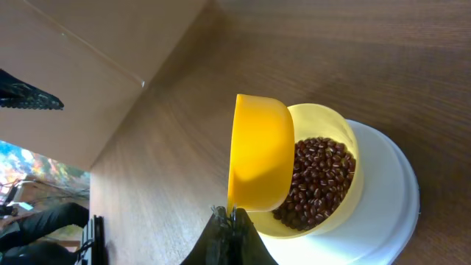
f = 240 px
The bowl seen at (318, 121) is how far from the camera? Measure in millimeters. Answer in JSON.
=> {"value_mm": 223}
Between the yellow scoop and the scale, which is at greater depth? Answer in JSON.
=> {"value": "scale"}
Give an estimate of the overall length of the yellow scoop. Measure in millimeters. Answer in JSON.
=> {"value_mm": 58}
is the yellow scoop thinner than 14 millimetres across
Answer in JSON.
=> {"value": false}
